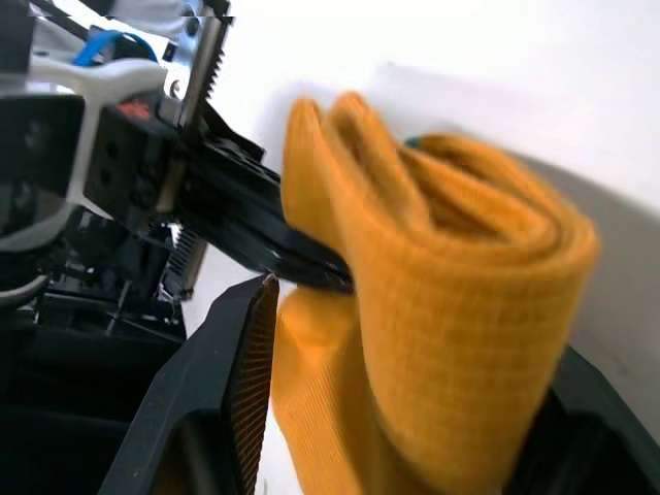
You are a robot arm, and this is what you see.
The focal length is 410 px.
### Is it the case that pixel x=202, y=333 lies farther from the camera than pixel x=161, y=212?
No

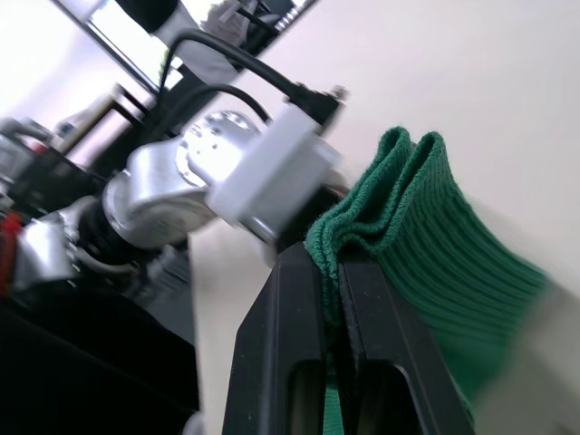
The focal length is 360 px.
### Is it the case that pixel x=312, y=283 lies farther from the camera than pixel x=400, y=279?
No

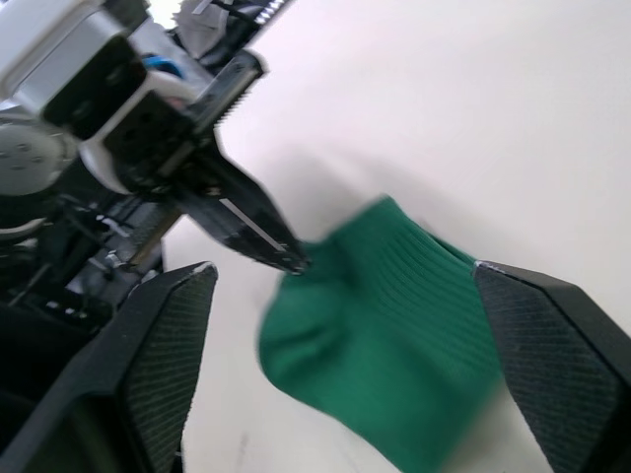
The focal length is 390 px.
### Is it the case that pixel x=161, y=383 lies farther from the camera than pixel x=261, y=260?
No

